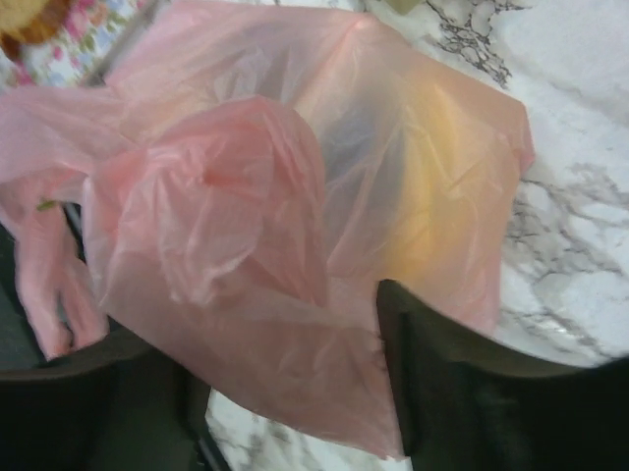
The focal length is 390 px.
> the spot at (x=544, y=79) further than 18 cm from cam
Reply YES or NO.
YES
> Who's closer to the camera, the spot at (x=178, y=370) or the spot at (x=488, y=60)?
spot at (x=178, y=370)
> Work out how far the spot at (x=178, y=370) is from the spot at (x=488, y=60). (Unit: centimeters) Digits only.
29.6
> Compare the depth of the spot at (x=402, y=430) and the spot at (x=325, y=130). Which is farther?
spot at (x=325, y=130)
> How far away does the spot at (x=526, y=329) sit from the point where this was shot, in centimeters? Digits only.
27.6
